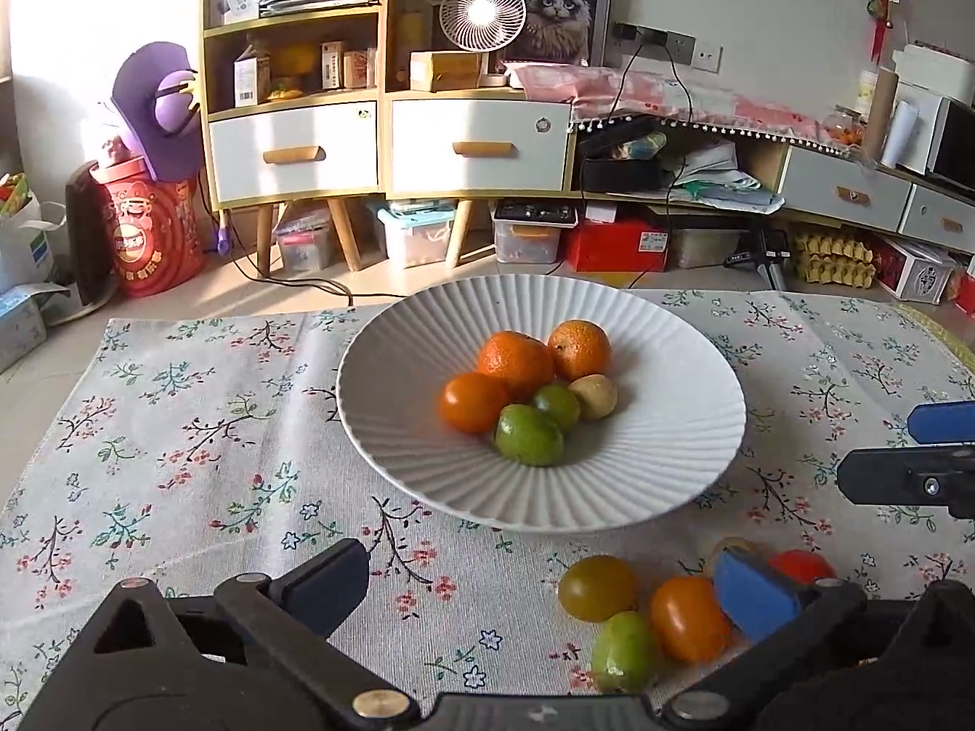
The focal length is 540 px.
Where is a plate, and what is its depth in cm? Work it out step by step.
Position in the image: (668, 449)
Opposite edges: (335, 387), (745, 422)
Size in pixels = √((745 - 335)² + (422 - 387)²) = 411 px
True size ≈ 20.0 cm
Depth = focal length × true size / size in pixels = 540 × 20.0 / 411 = 26.3 cm
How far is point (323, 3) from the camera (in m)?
0.715
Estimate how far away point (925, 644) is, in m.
0.065
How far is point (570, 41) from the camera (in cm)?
106.6
